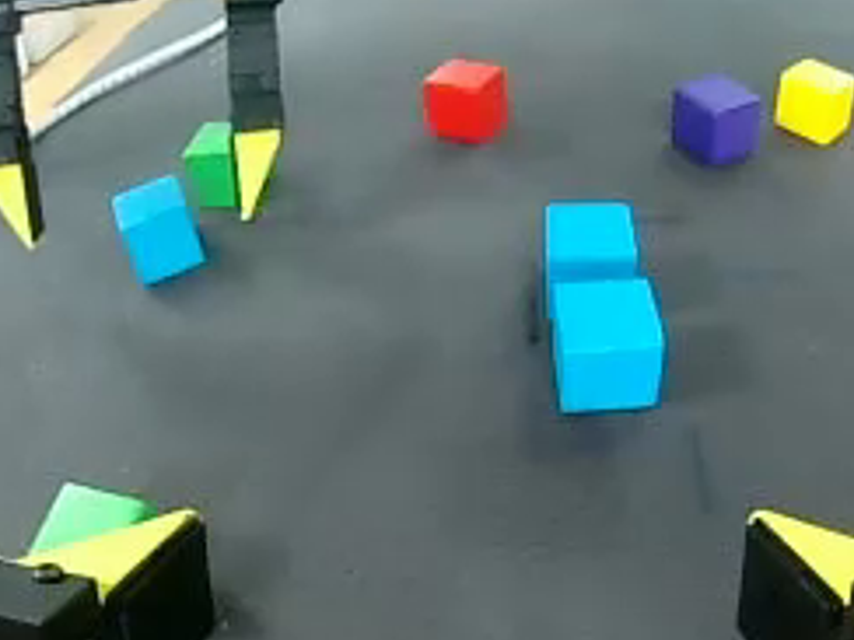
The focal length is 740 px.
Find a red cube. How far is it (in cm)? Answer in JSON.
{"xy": [467, 99], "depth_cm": 34.7}
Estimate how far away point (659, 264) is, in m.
0.28
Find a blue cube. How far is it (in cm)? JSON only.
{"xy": [155, 229], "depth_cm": 27.7}
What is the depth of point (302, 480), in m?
0.21
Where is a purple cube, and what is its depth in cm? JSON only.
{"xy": [715, 113], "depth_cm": 31.7}
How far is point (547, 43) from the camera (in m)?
0.46
